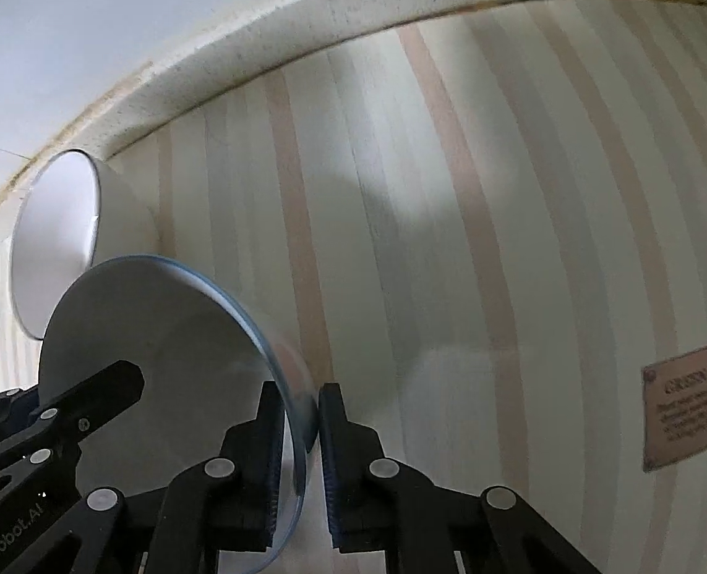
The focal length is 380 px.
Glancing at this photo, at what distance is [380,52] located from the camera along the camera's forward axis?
177 millimetres

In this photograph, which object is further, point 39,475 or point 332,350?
point 332,350

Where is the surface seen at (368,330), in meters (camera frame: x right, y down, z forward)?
(0.007, 0.019, 0.165)

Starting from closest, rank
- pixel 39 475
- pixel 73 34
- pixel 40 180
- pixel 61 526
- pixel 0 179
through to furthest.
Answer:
pixel 61 526 → pixel 39 475 → pixel 73 34 → pixel 40 180 → pixel 0 179

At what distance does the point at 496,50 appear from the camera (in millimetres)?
160

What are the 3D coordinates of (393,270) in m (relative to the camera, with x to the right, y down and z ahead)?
(0.017, -0.007, 0.165)

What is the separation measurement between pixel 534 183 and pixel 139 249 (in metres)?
0.198

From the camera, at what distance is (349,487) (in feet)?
0.248

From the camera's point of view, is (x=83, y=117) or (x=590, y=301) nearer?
(x=590, y=301)

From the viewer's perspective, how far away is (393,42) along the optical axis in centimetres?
17.6

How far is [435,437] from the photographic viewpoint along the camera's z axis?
0.151 metres

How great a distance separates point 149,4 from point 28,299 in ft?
0.627

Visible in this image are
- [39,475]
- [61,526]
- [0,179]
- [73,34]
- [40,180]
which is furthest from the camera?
[0,179]

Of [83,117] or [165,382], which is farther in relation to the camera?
[83,117]

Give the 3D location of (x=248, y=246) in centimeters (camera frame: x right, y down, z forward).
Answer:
(-5.2, -2.0, 18.7)

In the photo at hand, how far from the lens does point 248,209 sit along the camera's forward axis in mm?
190

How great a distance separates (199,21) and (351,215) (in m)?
0.133

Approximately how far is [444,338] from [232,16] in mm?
189

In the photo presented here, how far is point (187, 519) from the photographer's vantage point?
0.057 m

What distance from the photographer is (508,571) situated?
0.050m

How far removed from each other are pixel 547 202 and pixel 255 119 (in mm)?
156

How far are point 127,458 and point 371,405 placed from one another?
0.366 ft

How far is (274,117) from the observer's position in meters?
0.192
